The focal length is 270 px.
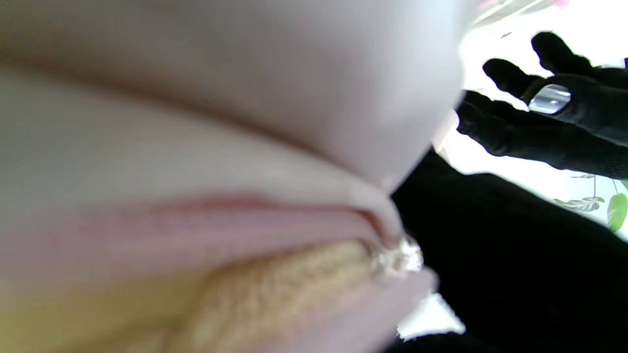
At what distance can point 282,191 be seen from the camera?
0.071m

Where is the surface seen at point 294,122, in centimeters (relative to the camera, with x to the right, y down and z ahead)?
(-0.3, -1.7, 8.4)

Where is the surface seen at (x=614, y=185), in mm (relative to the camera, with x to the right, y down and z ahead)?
(751, 22, 632)

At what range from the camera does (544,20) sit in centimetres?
23.3

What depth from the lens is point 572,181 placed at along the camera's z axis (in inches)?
24.58

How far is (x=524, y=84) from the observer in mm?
217

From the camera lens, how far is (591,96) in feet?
0.466

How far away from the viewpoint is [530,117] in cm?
19.0

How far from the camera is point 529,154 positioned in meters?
0.190

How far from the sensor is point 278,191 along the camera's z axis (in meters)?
0.071

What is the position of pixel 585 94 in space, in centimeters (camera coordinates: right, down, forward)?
(15.4, -4.5, 14.4)

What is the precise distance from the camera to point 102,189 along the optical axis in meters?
0.054
